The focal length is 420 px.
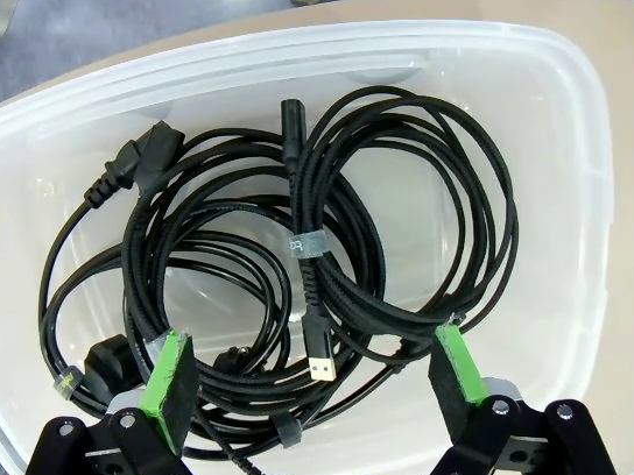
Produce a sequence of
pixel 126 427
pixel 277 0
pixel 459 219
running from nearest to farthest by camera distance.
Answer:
pixel 126 427 < pixel 459 219 < pixel 277 0

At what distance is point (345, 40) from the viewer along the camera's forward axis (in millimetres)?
137

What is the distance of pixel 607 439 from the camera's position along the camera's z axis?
378 millimetres

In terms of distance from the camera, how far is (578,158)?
161 millimetres

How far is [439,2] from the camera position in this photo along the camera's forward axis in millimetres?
239

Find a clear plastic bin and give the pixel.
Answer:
[548,96]

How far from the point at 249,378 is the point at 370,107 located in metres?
0.148

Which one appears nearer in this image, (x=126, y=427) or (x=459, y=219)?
(x=126, y=427)

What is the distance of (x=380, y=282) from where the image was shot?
0.231 metres

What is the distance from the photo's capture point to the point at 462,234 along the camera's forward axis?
0.239 meters

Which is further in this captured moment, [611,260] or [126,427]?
[611,260]

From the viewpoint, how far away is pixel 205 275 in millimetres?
260

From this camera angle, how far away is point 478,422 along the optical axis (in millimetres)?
87

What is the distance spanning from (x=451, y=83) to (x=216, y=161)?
14.9 cm

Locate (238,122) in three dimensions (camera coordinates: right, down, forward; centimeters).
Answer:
(-4.5, -6.5, 23.1)

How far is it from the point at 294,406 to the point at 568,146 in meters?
0.186

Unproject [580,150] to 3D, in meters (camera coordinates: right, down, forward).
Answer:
(0.116, -0.038, 0.158)

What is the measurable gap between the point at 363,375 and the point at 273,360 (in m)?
0.074
